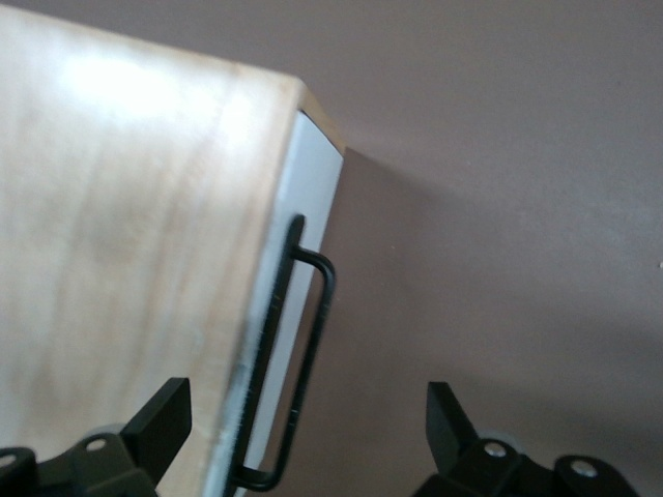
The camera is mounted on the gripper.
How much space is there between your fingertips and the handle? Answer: Approx. 0.106 m
